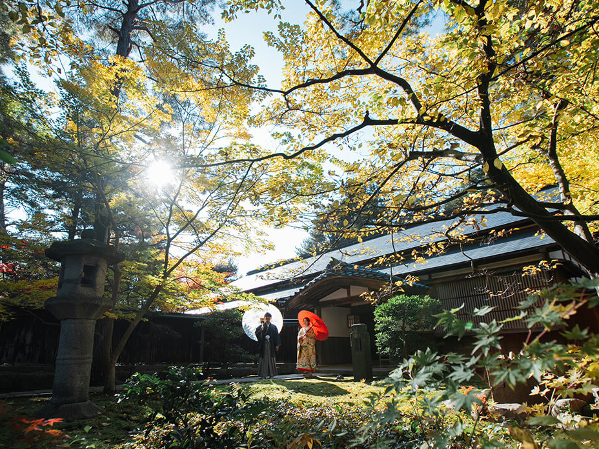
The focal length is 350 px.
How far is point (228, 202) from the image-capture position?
723 cm

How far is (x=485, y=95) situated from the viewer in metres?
4.41

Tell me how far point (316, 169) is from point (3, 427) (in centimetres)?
587

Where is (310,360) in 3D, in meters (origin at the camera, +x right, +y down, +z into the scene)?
(0.30, 4.10, 10.51)

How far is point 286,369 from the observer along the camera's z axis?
487 inches

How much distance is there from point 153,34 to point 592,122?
6844 mm

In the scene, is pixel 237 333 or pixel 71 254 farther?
pixel 237 333

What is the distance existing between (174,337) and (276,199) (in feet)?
26.3

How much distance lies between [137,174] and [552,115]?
273 inches

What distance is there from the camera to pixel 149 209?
830 centimetres

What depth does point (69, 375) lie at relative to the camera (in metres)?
5.23

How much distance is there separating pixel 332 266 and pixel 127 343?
7061 mm

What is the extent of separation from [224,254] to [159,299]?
1.78 m

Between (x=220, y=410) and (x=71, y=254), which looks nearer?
(x=220, y=410)

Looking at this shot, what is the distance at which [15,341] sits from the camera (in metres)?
8.83

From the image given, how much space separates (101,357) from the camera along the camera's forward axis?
9.03m

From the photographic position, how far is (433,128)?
5313mm

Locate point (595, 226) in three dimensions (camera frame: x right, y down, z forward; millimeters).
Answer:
(5362, 38, 6613)

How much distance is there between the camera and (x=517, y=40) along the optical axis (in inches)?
159

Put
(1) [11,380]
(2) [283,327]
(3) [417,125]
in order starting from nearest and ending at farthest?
1. (3) [417,125]
2. (1) [11,380]
3. (2) [283,327]

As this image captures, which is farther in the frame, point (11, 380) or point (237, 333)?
point (237, 333)

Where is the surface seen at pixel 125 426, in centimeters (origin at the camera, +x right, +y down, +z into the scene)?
(-243, 281, 475)

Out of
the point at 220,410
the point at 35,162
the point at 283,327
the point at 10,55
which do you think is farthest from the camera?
the point at 283,327
